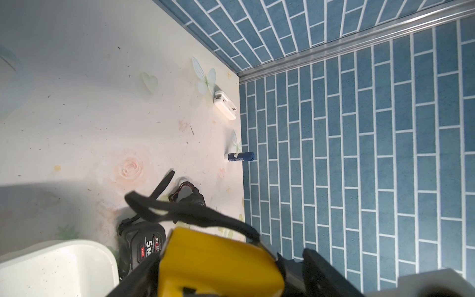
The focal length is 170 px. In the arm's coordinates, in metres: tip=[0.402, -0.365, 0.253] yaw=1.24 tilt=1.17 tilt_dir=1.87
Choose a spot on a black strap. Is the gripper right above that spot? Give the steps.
Black strap: at (164, 184)
Spot straight below the gripper: (62, 214)
Offset right in the picture: about 0.147 m
Offset up in the picture: about 0.029 m
Picture right, in the arm's axes = (cos(yaw), sin(yaw)) = (cos(1.24), sin(1.24)) = (0.325, 0.946)
Picture up, in the arm's axes = (-sin(yaw), cos(yaw)) = (-0.946, 0.325)
Move = offset right * picture right + offset up * picture up = 0.147 * (0.325, 0.946) + 0.029 * (-0.946, 0.325) = (0.020, 0.148) m
Goal = tip + move = (0.402, -0.365) + (0.020, 0.148) = (0.422, -0.217) m
Distance to move = sqrt(0.020^2 + 0.148^2) = 0.149 m
Lined up (within 0.02 m)? 0.149 >= 0.02, so no
